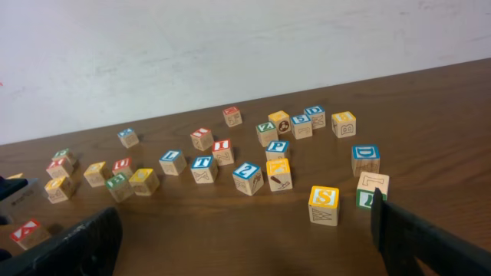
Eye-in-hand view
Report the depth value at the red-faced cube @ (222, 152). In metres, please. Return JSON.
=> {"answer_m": 0.401}
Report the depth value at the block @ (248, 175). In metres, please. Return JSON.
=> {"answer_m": 0.332}
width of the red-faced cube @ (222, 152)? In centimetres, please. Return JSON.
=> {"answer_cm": 3.0}
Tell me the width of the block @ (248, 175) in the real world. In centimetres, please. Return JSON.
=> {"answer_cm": 4.4}
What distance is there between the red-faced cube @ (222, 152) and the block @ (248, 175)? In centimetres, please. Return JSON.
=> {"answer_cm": 8.4}
